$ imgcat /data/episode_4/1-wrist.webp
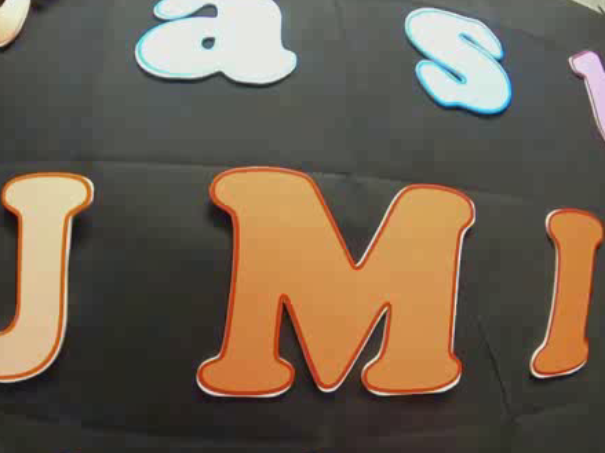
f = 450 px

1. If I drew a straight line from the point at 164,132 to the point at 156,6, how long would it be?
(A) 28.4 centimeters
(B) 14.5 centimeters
A
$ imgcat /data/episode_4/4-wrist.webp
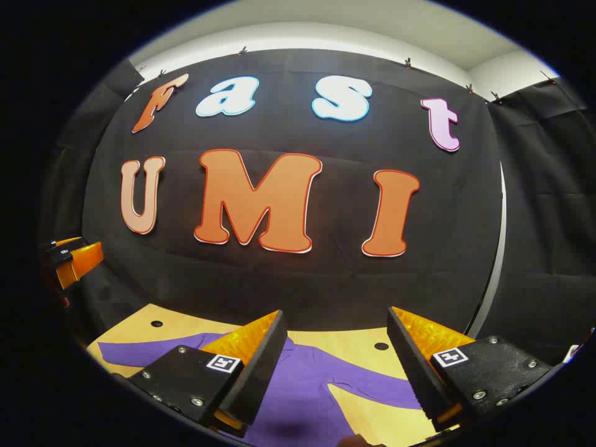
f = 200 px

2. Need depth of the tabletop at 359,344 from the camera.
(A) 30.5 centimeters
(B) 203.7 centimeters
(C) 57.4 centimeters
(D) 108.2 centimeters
C
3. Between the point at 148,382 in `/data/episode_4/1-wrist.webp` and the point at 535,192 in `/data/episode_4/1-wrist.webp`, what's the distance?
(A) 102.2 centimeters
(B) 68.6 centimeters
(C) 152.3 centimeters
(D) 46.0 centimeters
B
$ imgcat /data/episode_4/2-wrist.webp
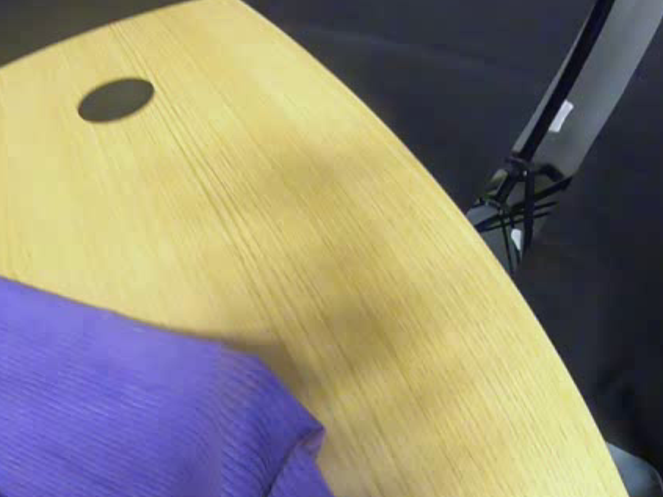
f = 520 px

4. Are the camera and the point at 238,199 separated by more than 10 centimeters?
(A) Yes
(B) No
A
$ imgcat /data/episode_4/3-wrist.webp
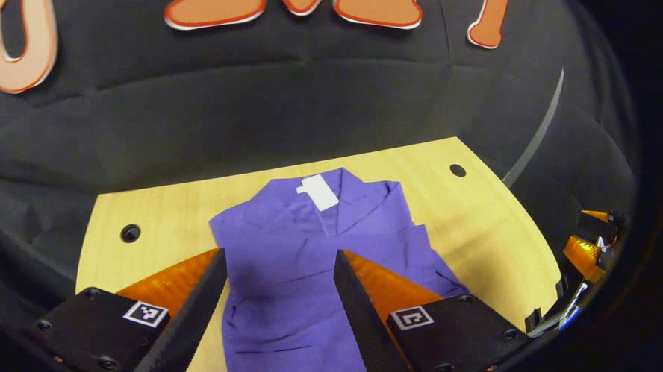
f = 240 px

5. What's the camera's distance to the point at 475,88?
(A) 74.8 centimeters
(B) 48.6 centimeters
B
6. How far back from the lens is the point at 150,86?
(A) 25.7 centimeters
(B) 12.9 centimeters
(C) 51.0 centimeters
A
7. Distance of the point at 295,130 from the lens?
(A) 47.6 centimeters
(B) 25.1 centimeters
A
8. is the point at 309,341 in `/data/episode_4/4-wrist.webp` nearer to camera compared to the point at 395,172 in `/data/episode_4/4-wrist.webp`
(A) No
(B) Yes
A
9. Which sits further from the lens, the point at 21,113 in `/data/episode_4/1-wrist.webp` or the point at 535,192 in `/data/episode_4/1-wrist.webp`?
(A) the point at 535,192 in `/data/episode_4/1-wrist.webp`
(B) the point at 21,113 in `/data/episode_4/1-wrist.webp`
A
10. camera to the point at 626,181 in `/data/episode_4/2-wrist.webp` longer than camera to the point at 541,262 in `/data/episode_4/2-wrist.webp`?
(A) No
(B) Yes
A
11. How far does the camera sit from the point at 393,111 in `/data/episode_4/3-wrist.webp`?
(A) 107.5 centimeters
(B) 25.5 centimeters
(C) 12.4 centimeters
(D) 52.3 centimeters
D
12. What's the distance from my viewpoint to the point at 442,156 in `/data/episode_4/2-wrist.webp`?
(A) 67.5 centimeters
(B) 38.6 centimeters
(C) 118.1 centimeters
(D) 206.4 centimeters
A
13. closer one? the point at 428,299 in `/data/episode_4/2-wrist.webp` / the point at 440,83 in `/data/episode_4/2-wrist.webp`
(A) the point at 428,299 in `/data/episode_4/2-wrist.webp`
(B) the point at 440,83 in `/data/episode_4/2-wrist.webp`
A
